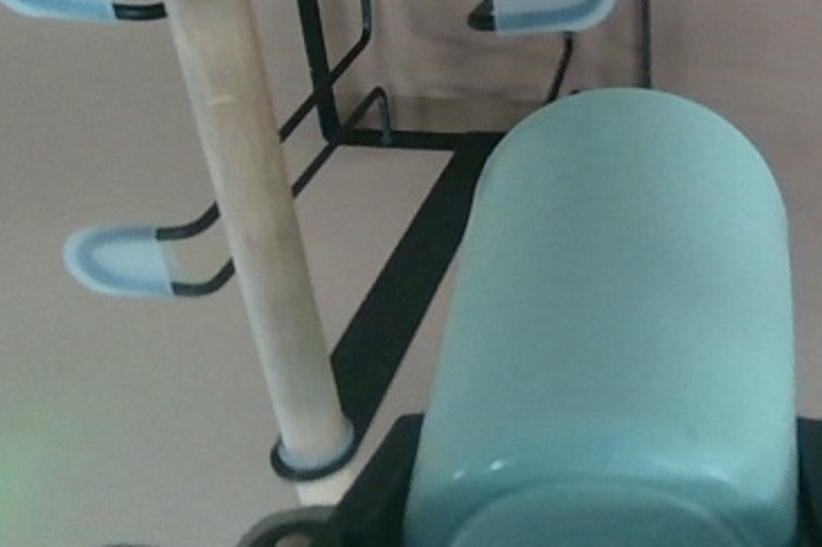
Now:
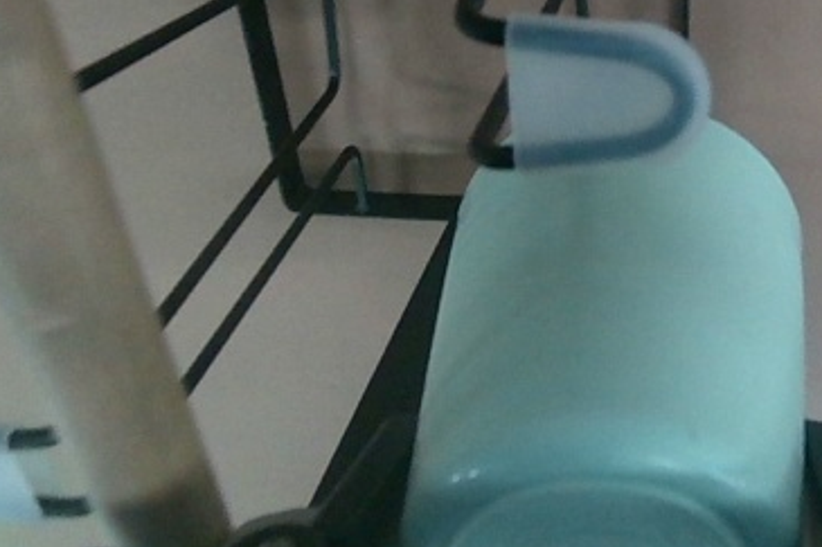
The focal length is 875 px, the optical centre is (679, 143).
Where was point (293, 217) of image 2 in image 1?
[327, 142]
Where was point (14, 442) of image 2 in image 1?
[160, 235]
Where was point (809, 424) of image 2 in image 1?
on the gripper
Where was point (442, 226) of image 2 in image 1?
[449, 160]
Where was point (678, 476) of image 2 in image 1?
moved
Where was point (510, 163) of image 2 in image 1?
[492, 28]
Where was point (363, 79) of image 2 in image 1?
[389, 34]
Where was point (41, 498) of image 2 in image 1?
[173, 283]
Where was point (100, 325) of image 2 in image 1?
[248, 106]
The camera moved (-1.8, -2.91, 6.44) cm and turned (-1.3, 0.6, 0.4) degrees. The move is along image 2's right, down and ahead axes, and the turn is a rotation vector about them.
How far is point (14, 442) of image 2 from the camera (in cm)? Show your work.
Same point in image 1: (160, 235)
Lens distortion: too large to triangulate
Depth ≈ 13.6 cm
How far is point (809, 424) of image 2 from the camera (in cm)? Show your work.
Same point in image 1: it moves with the camera, so can't triangulate
Depth ≈ 14.9 cm
